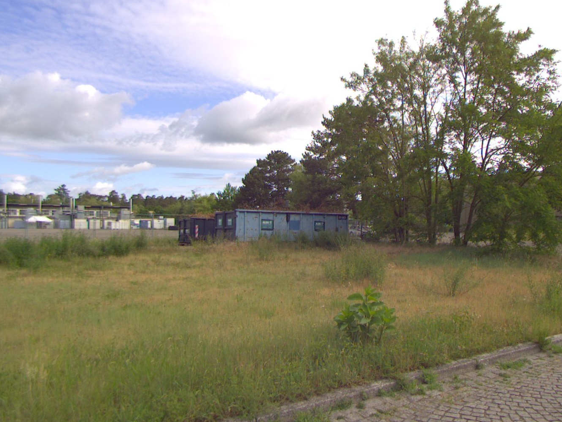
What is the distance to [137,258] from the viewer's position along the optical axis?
14.0 m

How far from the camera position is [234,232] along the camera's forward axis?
1700cm

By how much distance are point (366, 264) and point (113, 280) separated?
6.03 meters

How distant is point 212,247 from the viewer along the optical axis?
1620 centimetres

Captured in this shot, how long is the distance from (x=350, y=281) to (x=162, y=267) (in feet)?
18.0

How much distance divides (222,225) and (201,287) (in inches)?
431

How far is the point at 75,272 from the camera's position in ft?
38.1

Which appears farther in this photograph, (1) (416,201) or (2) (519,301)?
(1) (416,201)

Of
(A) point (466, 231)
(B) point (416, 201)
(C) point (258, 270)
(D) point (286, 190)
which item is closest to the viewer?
(C) point (258, 270)

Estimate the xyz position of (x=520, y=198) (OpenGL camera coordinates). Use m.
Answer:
(7.74, 0.40, -12.79)

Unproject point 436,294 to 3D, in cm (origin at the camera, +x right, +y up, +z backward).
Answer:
(320, -165, -821)

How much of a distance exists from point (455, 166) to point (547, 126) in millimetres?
2952

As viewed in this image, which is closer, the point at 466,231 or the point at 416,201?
the point at 466,231

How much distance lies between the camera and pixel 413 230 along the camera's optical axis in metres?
17.7

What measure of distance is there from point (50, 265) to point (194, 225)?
1302 centimetres

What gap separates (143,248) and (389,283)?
972 centimetres

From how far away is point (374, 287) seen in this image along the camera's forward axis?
908 cm

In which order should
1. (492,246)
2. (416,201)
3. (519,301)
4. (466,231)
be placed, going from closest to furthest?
(519,301)
(492,246)
(466,231)
(416,201)

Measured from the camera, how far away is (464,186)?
17.3 m

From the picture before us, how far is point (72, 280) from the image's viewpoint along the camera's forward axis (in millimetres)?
9802

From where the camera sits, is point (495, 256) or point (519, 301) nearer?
point (519, 301)

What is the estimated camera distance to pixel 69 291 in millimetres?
8580

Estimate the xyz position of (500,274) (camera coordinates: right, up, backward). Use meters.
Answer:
(5.92, -1.65, -10.67)
